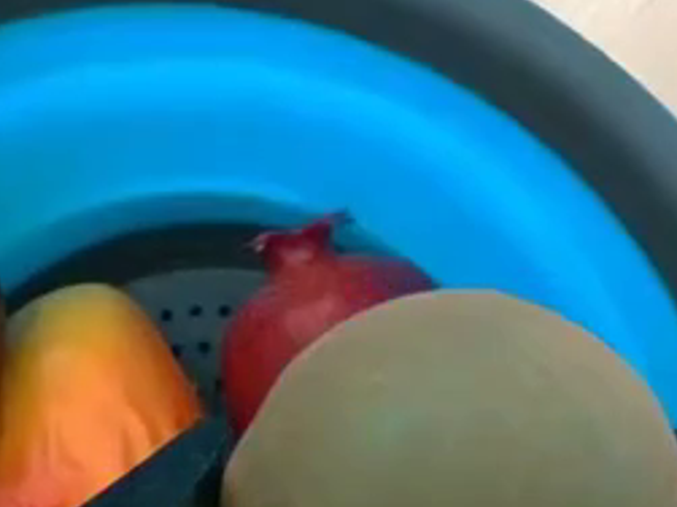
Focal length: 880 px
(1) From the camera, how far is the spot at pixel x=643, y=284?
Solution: 0.137 m
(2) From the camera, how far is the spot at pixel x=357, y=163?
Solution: 0.164 m
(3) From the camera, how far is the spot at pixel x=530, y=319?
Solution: 0.086 m
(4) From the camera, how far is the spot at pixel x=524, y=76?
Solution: 0.133 m
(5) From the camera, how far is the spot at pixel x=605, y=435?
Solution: 0.079 m
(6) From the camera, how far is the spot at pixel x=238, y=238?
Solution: 0.185 m
